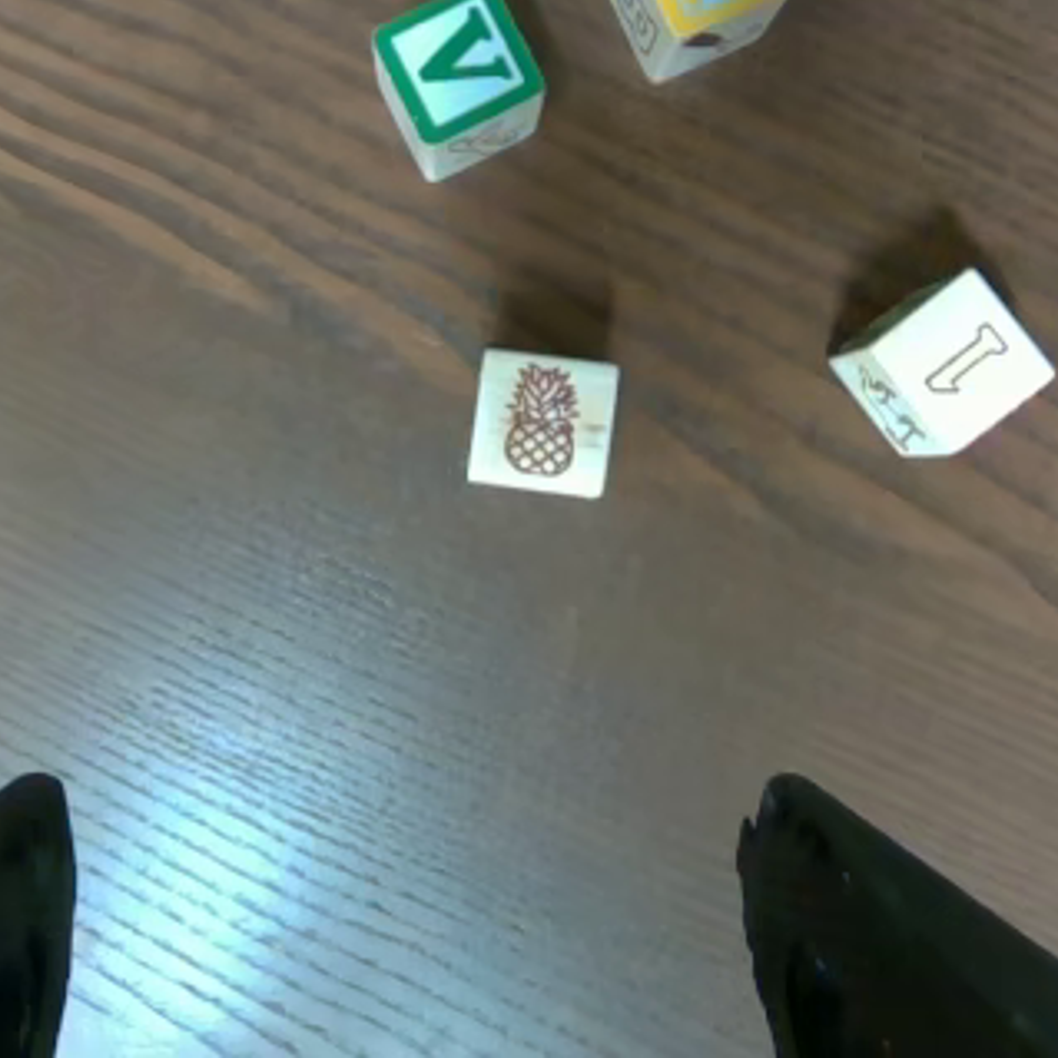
If you removed whichever of the plain wooden cube located at x=940, y=366 or the pineapple block located at x=542, y=416 is further left in the image, which would remain?
A) the plain wooden cube
B) the pineapple block
=> A)
If you flipped this picture across its vertical axis, on which side of the plain wooden cube located at x=940, y=366 would the pineapple block located at x=542, y=416 be: right or left?
A) right
B) left
=> A)
